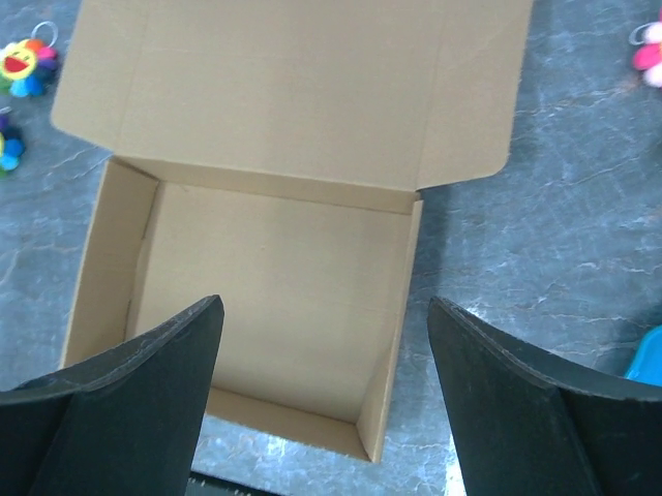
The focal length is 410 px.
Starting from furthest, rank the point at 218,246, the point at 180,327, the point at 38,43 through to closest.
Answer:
the point at 38,43 > the point at 218,246 > the point at 180,327

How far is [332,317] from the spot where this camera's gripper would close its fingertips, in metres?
0.20

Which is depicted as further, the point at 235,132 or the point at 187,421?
the point at 235,132

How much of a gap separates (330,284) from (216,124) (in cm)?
15.9

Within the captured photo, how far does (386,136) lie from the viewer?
0.940ft

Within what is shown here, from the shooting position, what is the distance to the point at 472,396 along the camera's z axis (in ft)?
0.34

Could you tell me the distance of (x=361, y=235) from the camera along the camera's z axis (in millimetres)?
343

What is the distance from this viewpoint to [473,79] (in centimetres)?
26.9

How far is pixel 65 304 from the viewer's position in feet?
1.34

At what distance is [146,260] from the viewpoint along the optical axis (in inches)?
15.16

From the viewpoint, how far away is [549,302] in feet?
1.01

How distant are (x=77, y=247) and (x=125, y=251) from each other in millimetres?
84

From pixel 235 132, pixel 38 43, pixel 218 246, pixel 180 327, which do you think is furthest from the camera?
pixel 38 43

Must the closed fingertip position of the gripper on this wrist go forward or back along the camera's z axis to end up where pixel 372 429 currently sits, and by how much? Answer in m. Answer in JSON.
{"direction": "forward", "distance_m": 0.128}

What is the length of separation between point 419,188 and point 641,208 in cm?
17.4

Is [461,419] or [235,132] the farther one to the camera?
[235,132]

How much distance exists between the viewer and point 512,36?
0.858ft

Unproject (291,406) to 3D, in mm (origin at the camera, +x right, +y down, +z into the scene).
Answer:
(-32, 134, 343)

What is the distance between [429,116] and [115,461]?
0.874 feet

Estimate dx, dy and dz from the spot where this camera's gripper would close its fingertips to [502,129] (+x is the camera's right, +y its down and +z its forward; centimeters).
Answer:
(11.0, -9.5, 10.2)

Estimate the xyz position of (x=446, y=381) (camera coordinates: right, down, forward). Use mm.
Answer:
(36, 41, 125)

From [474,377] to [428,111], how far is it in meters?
0.22

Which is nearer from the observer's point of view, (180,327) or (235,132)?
(180,327)

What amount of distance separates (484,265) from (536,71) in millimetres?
162

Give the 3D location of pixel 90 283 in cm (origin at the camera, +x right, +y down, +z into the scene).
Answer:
(-20.0, 2.9, 33.6)

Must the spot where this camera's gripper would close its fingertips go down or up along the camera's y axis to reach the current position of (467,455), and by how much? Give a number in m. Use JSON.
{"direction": "down", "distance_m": 0.035}

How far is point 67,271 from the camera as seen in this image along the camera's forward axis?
410mm
